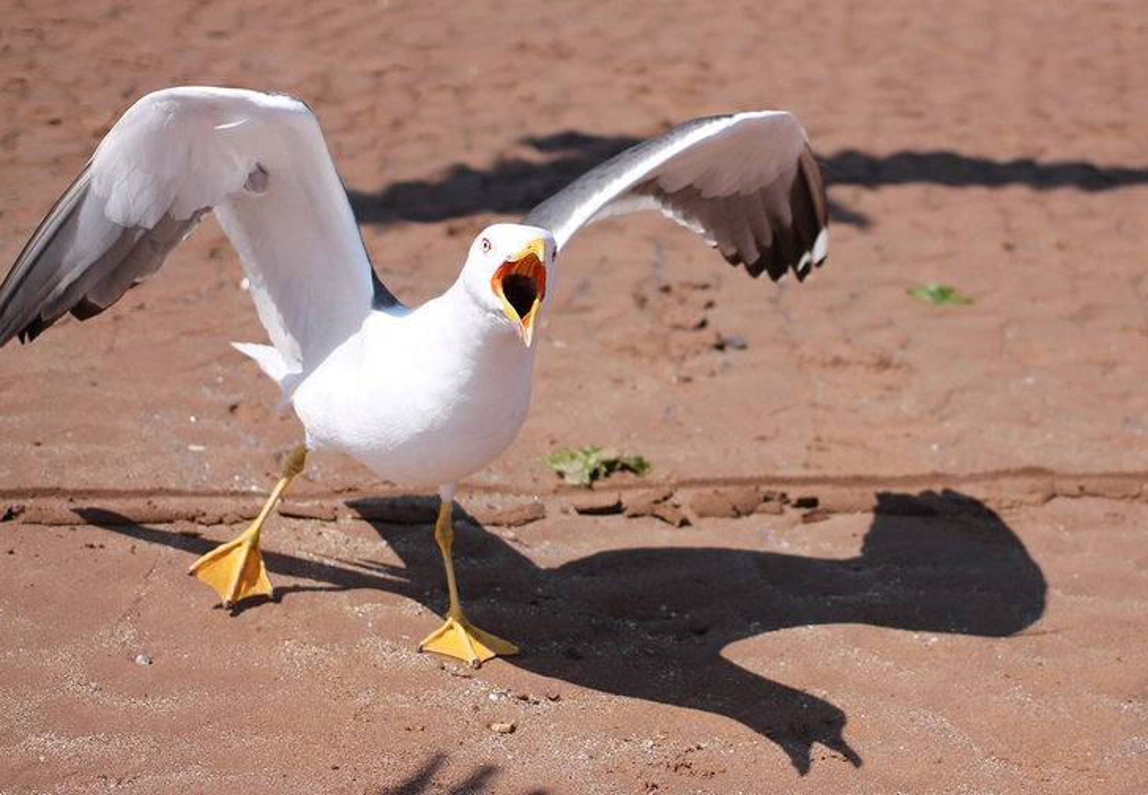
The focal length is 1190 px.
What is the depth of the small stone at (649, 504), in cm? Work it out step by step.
Edges: (624, 512), (672, 495)
Physical size ≈ 21.3 cm
Size in the image = sqrt((672 - 624)^2 + (512 - 495)^2) = 51 px
Depth = focal length * physical size / size in the image = 1190 * 21.3 / 51 = 497.0 cm
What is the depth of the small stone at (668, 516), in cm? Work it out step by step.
Edges: (653, 506), (690, 523)
Physical size ≈ 16.8 cm
Size in the image = sqrt((690 - 653)^2 + (523 - 506)^2) = 41 px
Depth = focal length * physical size / size in the image = 1190 * 16.8 / 41 = 487.6 cm
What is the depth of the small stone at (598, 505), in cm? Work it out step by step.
Edges: (573, 507), (622, 502)
Physical size ≈ 19.9 cm
Size in the image = sqrt((622 - 573)^2 + (507 - 502)^2) = 49 px
Depth = focal length * physical size / size in the image = 1190 * 19.9 / 49 = 483.3 cm
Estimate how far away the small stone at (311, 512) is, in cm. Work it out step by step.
Edges: (277, 508), (336, 514)
Physical size ≈ 23.1 cm
Size in the image = sqrt((336 - 277)^2 + (514 - 508)^2) = 59 px
Depth = focal length * physical size / size in the image = 1190 * 23.1 / 59 = 465.9 cm
